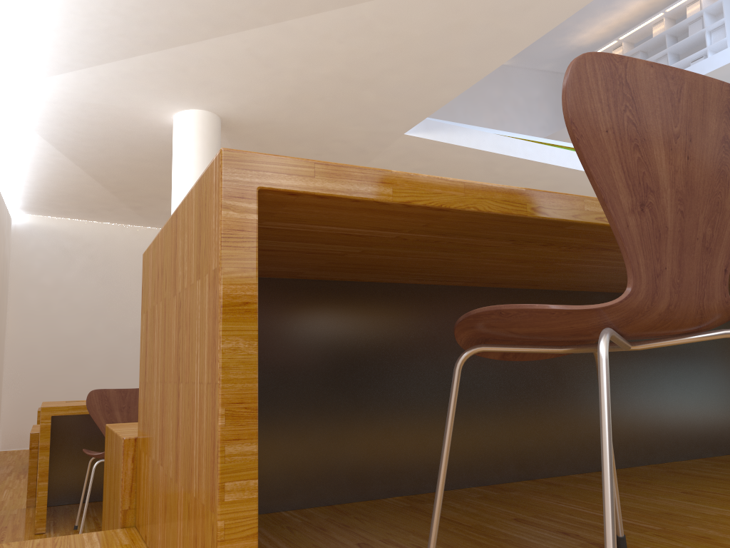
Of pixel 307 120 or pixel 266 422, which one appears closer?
pixel 266 422

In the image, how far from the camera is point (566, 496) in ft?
5.19

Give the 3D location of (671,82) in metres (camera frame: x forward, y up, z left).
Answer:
(0.79, 0.24, -0.38)

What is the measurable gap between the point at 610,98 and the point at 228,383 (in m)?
0.57

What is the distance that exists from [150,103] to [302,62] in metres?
1.47

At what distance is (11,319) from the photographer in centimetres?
865

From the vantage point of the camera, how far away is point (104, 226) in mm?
9360

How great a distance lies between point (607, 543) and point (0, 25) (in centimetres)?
484

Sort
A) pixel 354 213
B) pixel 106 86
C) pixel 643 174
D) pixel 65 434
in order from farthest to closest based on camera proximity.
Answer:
pixel 106 86
pixel 65 434
pixel 354 213
pixel 643 174

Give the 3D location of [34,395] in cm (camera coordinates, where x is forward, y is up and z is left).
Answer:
(863, -166, 451)

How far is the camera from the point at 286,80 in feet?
17.4

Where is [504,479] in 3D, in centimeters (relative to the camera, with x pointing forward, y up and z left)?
(178, -58, -39)

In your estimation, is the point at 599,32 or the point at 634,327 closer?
the point at 634,327

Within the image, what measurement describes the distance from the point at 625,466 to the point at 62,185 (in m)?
7.36

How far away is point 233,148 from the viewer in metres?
6.57

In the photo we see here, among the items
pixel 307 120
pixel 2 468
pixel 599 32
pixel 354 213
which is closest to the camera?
pixel 354 213

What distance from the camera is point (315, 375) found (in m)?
1.58

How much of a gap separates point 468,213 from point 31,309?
9176mm

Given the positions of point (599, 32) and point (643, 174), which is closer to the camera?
point (643, 174)

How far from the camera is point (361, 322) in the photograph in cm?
166

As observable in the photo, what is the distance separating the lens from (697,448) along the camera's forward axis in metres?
2.15

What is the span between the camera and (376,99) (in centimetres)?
573

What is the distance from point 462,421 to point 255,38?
3.78 meters
